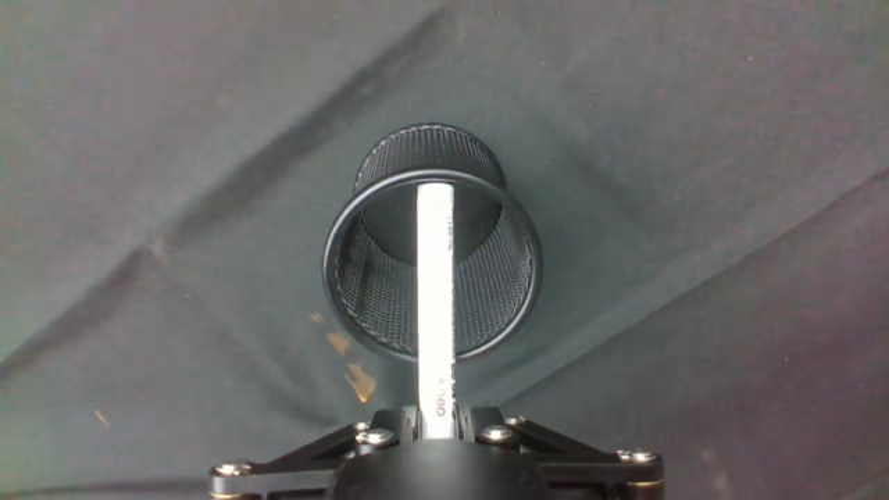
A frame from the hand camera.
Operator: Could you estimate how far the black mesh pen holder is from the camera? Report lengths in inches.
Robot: Depth: 12.5 inches.
